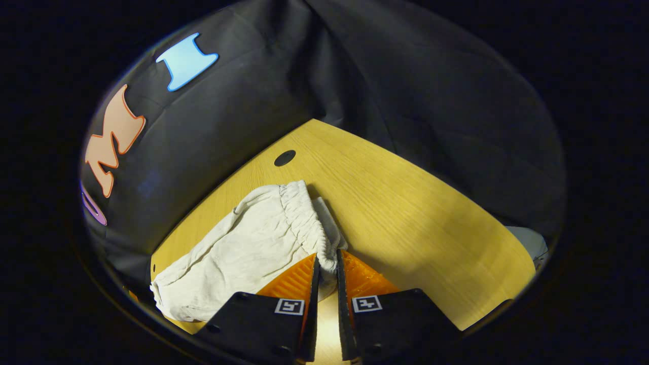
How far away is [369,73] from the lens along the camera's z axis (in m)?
0.345

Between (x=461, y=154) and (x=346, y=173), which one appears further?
(x=461, y=154)

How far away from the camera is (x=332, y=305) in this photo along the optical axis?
105 mm

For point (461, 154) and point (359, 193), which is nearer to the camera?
point (359, 193)

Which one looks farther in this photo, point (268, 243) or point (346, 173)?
point (346, 173)

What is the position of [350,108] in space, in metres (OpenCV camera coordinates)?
(0.081, -0.286, 0.468)

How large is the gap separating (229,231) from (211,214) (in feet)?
0.556

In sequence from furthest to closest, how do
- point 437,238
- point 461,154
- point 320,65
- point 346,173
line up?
point 320,65
point 461,154
point 346,173
point 437,238

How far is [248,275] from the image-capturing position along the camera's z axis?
0.152 m

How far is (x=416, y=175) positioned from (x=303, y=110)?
15.93 inches

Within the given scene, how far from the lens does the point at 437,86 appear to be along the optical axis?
22.2cm

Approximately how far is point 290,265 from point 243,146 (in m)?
0.417

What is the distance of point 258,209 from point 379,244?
17.4 cm

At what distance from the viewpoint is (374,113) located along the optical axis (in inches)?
18.24

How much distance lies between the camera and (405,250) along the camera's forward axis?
0.419ft

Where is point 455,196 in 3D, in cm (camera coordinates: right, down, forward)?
(14.4, 1.3, 13.8)

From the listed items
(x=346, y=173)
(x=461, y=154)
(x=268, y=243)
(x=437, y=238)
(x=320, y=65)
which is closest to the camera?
(x=437, y=238)

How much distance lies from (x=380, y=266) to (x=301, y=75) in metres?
0.524

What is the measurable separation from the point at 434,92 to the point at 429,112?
0.068m

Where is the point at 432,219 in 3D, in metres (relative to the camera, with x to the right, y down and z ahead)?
(0.109, 0.037, 0.136)

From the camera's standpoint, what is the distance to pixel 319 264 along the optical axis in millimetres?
113

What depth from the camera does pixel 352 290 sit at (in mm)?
75

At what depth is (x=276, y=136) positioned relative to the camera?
459mm
